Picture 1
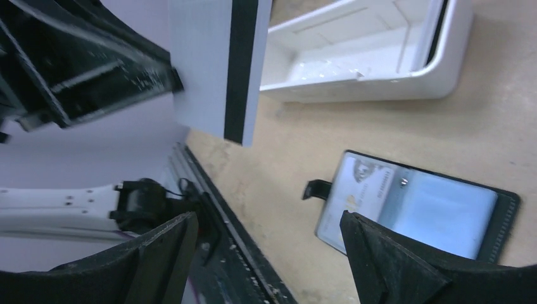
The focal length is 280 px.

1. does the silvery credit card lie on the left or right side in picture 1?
right
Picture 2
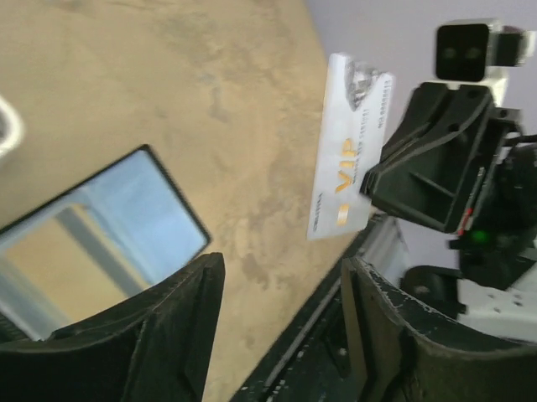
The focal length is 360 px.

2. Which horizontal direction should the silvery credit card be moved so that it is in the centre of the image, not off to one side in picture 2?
left
